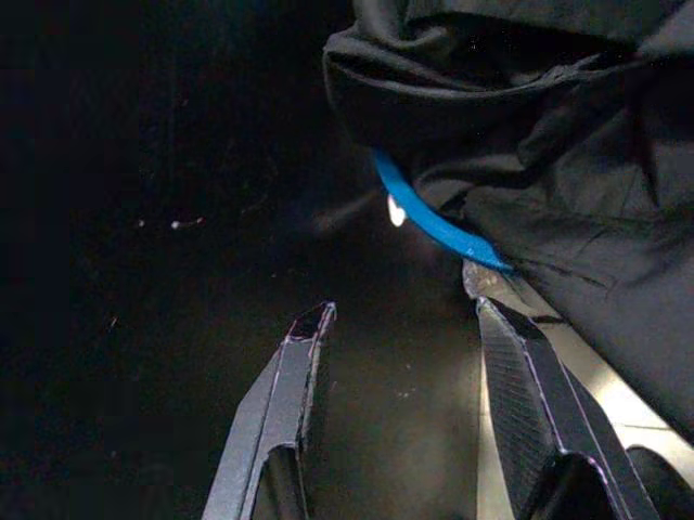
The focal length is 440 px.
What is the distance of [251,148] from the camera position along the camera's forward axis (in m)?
0.237

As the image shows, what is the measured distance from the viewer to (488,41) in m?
0.217

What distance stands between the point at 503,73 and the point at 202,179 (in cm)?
16.1

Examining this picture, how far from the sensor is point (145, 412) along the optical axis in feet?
0.546

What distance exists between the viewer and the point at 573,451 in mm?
66

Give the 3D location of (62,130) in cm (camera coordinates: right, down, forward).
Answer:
(-9.6, -4.3, 14.5)

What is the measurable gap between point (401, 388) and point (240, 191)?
0.872ft

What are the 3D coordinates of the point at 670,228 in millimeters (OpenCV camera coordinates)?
(151, -15, 208)

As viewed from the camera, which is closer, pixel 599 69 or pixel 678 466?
pixel 599 69

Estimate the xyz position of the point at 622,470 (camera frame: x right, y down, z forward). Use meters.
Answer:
(0.039, 0.031, 0.064)

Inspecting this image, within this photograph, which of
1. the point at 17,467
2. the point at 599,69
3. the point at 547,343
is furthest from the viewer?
the point at 599,69

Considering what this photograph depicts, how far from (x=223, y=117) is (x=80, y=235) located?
98 mm

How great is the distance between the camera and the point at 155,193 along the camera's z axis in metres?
0.178

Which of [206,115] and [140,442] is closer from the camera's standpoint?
[140,442]

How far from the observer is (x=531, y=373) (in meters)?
0.080

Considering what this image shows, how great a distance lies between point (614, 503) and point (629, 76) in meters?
0.212

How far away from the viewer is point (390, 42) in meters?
0.219

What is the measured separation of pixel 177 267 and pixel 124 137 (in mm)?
55

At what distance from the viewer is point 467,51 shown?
22.3 centimetres

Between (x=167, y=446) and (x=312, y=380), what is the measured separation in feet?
0.407

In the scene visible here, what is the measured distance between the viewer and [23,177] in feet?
0.436

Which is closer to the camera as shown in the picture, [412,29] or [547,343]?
[547,343]

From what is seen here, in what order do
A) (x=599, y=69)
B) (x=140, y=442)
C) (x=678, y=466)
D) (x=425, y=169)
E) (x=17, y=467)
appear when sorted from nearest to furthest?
(x=17, y=467) → (x=140, y=442) → (x=599, y=69) → (x=425, y=169) → (x=678, y=466)
